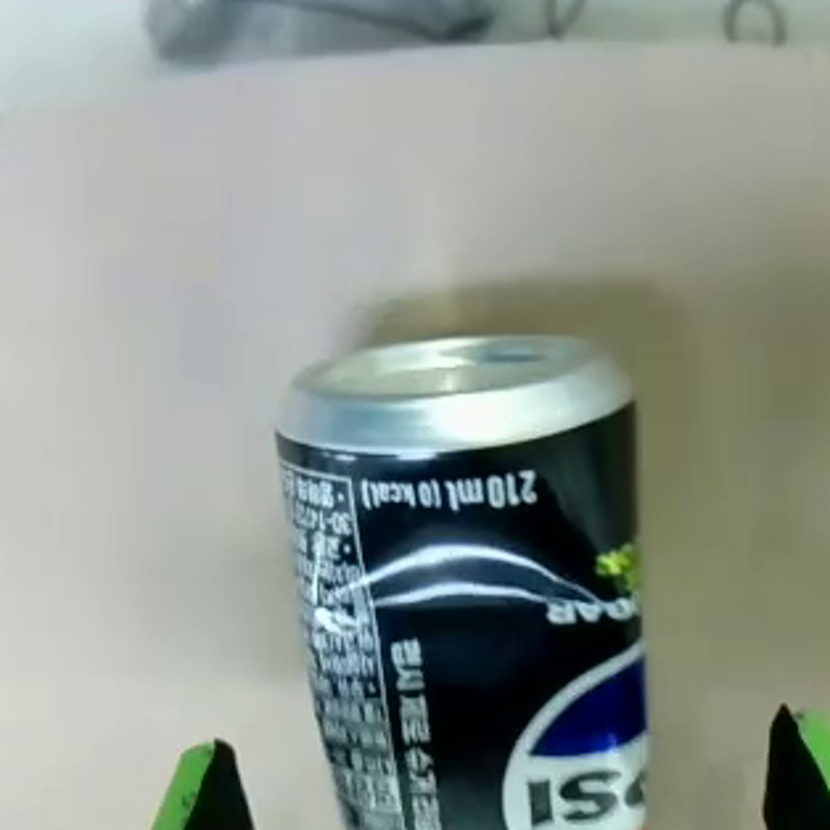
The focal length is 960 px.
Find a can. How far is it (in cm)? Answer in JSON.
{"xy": [458, 471], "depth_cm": 11.9}
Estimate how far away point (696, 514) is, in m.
0.166
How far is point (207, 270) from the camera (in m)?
0.159
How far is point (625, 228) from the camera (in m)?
0.149
